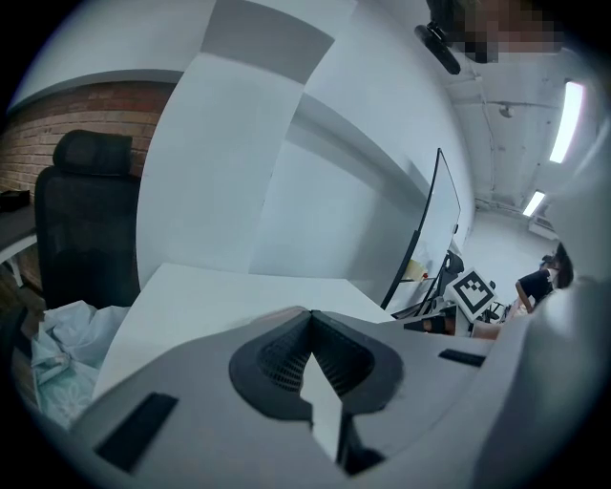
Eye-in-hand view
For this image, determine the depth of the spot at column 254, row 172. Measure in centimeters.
40.2 cm.
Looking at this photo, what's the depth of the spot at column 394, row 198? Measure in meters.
0.975 m.
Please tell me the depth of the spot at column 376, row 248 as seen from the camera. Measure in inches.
41.3 in.
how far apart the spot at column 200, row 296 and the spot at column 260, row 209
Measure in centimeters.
30.7 cm.
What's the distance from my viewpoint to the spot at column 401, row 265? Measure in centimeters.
73.8 cm.
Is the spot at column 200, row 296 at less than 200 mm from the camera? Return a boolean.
False
